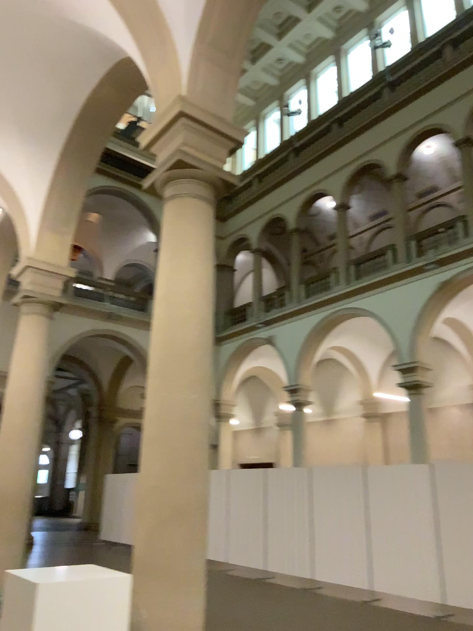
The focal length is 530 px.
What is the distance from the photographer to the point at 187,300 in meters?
4.24

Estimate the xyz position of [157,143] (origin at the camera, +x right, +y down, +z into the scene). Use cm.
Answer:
(-73, -157, 485)

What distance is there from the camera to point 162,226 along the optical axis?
4484 millimetres

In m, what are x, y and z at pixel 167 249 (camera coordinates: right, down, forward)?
(-0.58, -0.54, 4.39)

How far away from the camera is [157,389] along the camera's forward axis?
3967 millimetres

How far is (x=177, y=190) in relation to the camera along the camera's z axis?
14.9 ft

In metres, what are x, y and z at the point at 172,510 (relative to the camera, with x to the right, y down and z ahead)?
(-0.46, 1.38, 3.70)

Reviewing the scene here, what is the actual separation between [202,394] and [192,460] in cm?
51

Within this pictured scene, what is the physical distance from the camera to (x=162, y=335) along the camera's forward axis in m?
4.12

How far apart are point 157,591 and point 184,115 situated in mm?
3861

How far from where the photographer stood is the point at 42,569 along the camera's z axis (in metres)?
3.24

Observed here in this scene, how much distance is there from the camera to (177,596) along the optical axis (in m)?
3.58

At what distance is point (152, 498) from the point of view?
370cm

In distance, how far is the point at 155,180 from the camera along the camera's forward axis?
185 inches
